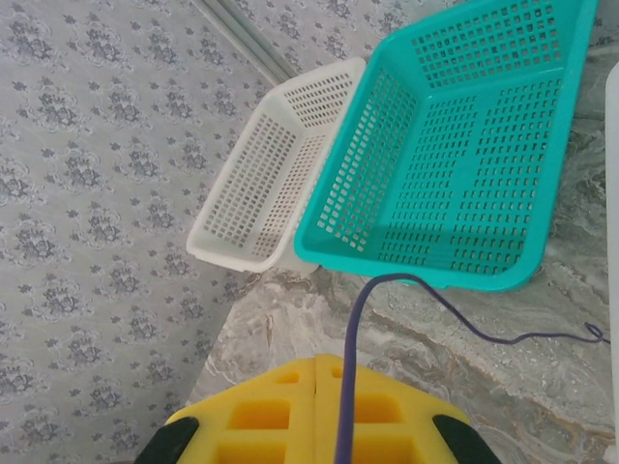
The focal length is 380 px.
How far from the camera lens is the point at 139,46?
57.3 cm

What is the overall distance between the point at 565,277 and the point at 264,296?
40.8cm

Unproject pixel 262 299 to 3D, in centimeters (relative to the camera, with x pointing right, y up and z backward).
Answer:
(-7.7, -10.6, -60.1)

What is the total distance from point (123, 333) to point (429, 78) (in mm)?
606

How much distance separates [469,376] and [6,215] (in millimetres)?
580

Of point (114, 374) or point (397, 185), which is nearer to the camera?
point (397, 185)

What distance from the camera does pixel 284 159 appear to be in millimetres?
738

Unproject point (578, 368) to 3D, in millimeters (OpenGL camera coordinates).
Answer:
(218, -111, -304)

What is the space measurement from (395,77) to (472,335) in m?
0.366

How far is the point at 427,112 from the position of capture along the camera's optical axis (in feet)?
1.814

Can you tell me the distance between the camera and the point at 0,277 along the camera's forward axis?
1.589 feet

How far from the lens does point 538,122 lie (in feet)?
1.402

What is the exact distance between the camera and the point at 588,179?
1.203 feet

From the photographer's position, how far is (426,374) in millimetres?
381

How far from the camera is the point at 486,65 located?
19.05 inches

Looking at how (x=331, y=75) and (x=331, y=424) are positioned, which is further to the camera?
(x=331, y=75)

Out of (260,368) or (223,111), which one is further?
(223,111)
